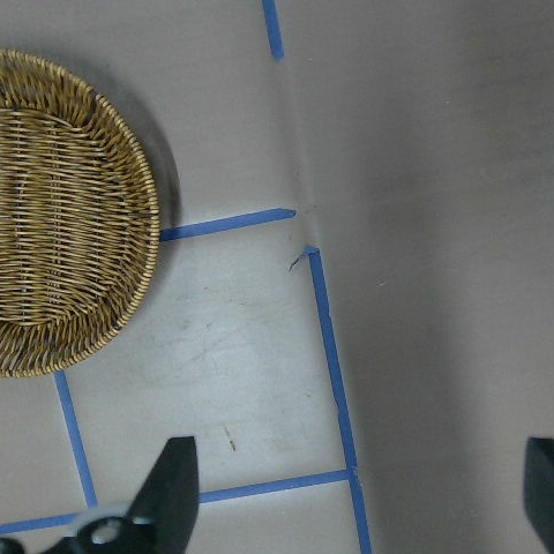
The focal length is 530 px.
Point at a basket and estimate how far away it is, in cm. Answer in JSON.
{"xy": [47, 207], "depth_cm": 44.0}
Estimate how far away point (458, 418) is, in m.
0.466
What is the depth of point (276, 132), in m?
0.436
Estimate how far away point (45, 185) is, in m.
0.438
